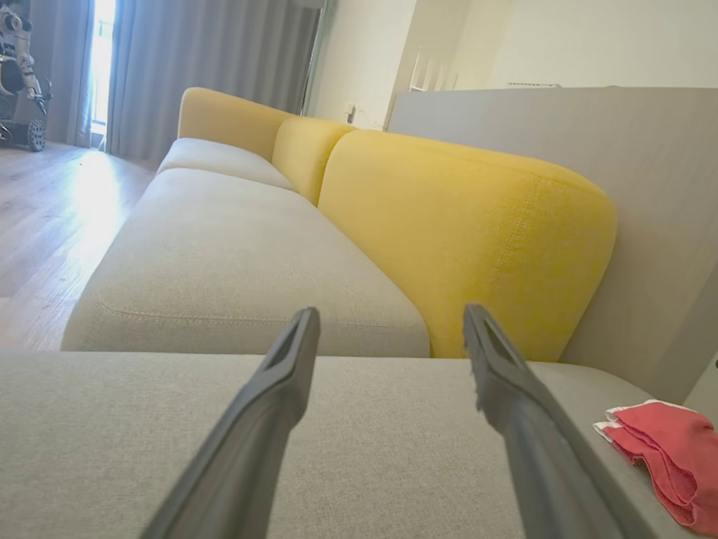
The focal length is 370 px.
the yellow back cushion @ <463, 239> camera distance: 0.69 meters
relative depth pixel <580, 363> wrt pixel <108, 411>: 0.48 meters
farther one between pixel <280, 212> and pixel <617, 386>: pixel <280, 212>
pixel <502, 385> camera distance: 0.07 meters
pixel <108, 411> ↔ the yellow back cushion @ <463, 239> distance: 0.59 meters
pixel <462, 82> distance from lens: 1.72 meters
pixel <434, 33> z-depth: 1.73 meters
